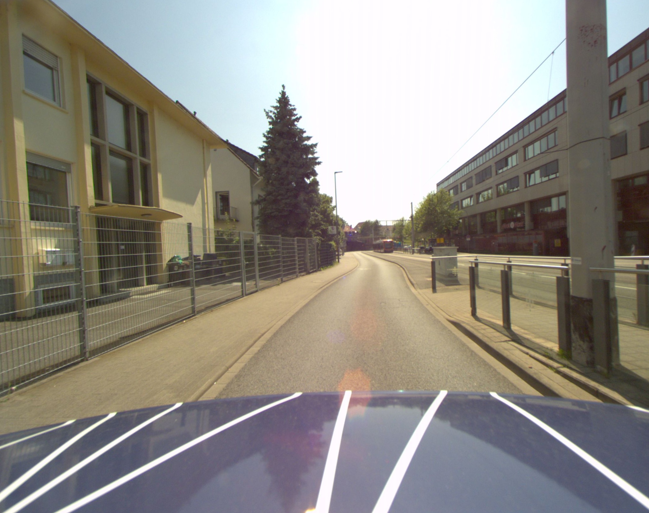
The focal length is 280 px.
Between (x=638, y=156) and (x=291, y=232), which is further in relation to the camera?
(x=638, y=156)

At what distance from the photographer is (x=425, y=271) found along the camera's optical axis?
1759cm

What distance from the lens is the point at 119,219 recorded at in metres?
9.42

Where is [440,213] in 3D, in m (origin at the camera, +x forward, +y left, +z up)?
(50.20, -21.57, 7.87)

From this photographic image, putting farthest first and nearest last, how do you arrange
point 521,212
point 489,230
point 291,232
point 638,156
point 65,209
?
point 489,230, point 521,212, point 638,156, point 291,232, point 65,209

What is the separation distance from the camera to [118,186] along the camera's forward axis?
37.1 ft

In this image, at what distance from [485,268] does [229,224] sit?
18.6 meters

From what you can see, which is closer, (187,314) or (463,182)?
(187,314)

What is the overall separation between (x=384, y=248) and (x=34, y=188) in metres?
61.3

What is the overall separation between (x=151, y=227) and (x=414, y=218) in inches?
2248

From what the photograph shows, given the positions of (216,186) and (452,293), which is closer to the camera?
(452,293)

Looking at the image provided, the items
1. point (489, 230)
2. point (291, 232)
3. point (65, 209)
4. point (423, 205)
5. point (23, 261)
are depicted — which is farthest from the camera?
point (423, 205)

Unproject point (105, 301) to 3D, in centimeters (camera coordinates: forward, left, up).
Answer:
(879, 625, -130)

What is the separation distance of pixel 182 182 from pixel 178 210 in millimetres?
1333

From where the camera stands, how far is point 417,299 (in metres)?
9.03

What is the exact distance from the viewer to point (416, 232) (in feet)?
201

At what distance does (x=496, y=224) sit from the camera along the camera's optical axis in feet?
149

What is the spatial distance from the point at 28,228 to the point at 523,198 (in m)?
44.6

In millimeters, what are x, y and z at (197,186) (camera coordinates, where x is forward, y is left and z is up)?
(14477, 6164, 3469)

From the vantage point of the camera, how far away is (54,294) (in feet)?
27.1

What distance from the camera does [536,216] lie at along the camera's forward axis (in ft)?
114

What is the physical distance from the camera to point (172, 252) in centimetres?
1230

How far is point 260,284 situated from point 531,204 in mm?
39667
